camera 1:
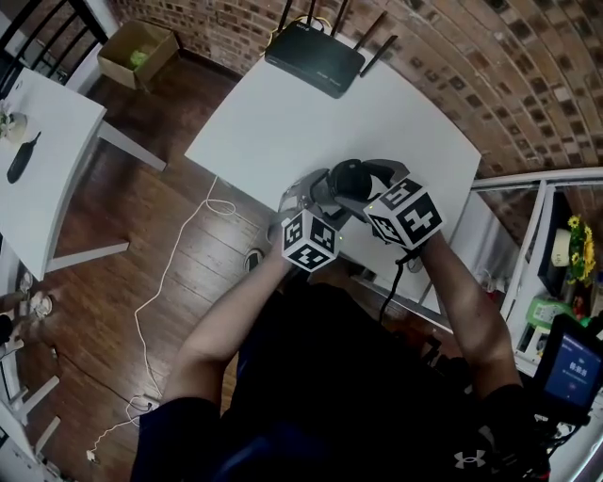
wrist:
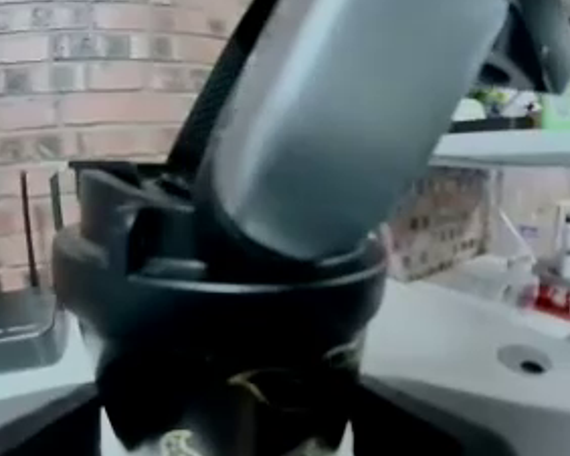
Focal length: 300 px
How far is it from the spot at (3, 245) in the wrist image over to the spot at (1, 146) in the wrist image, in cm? 17.5 centimeters
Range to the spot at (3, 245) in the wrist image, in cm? 37.8 centimeters
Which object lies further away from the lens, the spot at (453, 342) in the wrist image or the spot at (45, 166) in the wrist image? the spot at (45, 166) in the wrist image
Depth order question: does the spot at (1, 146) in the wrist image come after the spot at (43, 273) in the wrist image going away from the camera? no
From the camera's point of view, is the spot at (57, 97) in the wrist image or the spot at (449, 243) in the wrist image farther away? the spot at (449, 243) in the wrist image
